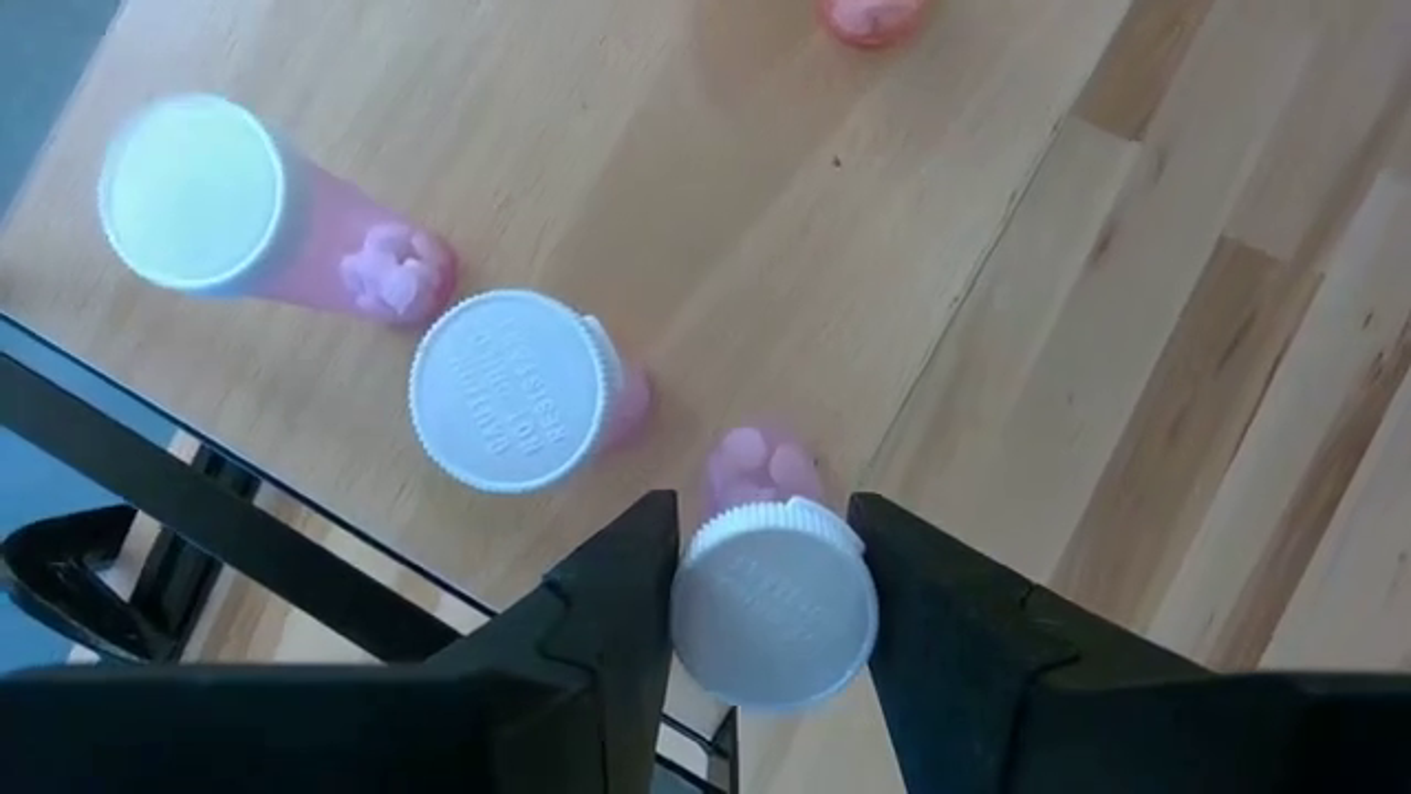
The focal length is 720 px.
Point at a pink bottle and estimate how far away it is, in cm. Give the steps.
Location: (772, 589)
Edges: (689, 547), (875, 602)
Size in pixels = sqrt((875 - 689)**2 + (602 - 547)**2) = 194 px
Physical size ~ 2.4 cm
Distance = focal length * physical size / size in pixels = 720 * 2.4 / 194 = 8.9 cm
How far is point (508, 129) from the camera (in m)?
0.153
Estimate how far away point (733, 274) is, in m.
0.151
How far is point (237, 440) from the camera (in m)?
0.156
